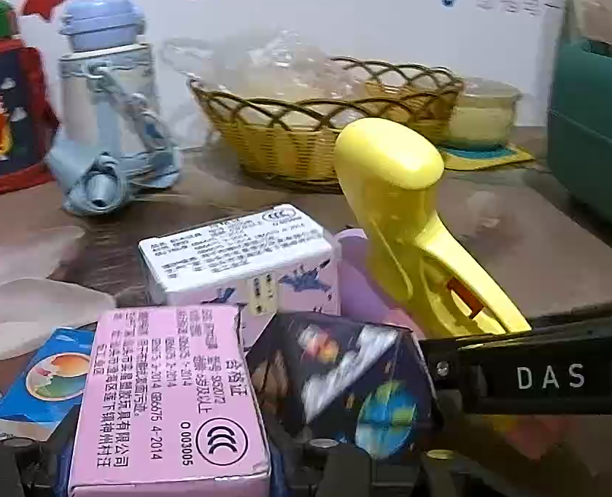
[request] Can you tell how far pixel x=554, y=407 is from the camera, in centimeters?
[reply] 12.4 cm
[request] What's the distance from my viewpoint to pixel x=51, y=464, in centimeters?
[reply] 9.5 cm
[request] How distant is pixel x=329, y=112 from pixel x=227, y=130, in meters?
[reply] 0.101 m
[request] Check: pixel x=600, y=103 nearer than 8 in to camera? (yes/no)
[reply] no
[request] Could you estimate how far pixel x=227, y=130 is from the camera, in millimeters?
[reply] 446 mm
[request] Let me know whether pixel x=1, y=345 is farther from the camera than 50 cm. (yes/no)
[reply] no
